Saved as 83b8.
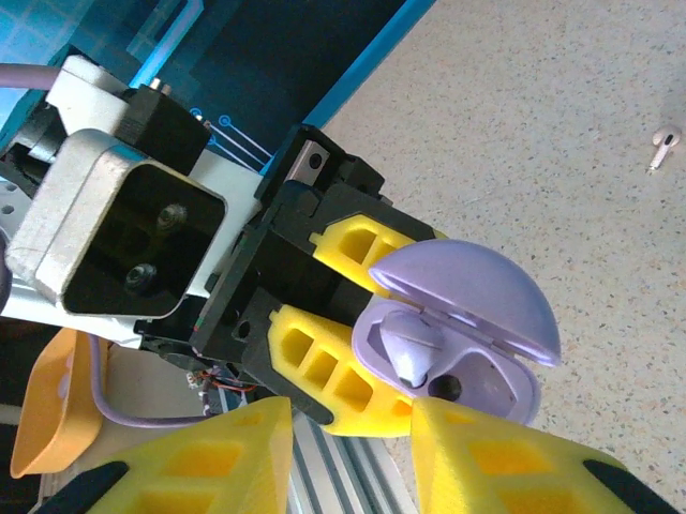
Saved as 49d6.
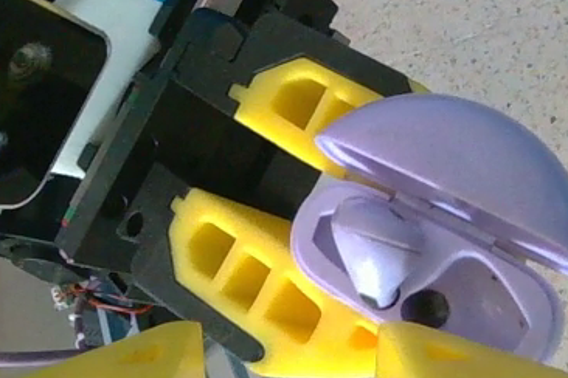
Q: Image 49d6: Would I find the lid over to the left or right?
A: Right.
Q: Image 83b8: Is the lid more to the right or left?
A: Right.
